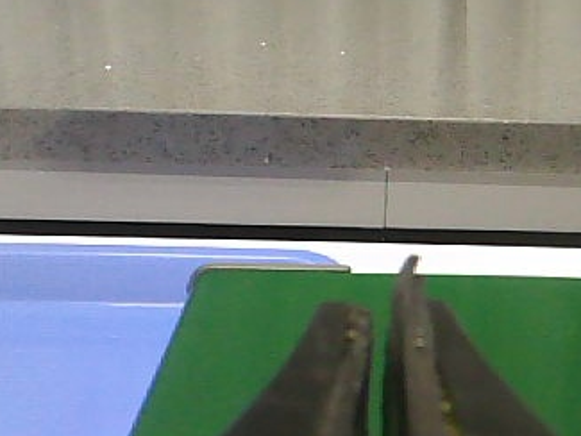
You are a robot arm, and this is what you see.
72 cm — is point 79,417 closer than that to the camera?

yes

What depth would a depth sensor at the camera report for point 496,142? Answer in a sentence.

Measured from the camera, point 496,142 is 59.3 cm away.

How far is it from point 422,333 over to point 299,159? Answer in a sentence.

distance from point 422,333 to point 299,159 is roughly 51.7 cm

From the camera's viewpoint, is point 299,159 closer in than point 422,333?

no

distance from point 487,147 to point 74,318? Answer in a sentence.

The segment joining point 487,147 and point 74,318 has a length of 28.8 cm.

